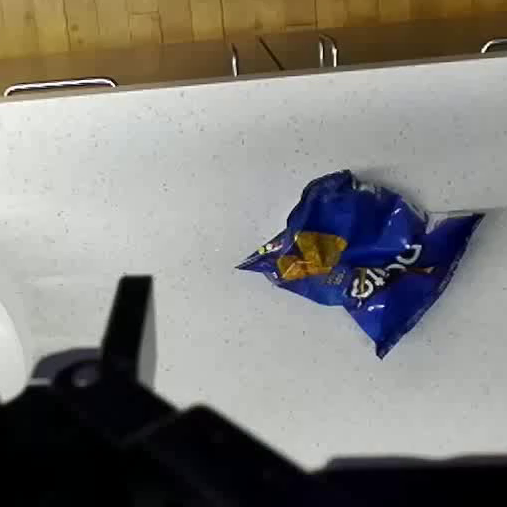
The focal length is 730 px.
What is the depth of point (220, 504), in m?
0.083
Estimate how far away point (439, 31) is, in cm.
124.3
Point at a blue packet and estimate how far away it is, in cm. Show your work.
Pixel: (364, 253)
Edge pixels: (298, 202), (441, 292)
Apparent size = √((441 - 298)² + (292 - 202)²) = 169 px
Actual size ≈ 12.7 cm
Depth = focal length × actual size / apparent size = 730 × 12.7 / 169 = 54.9 cm
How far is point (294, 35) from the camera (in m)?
1.322
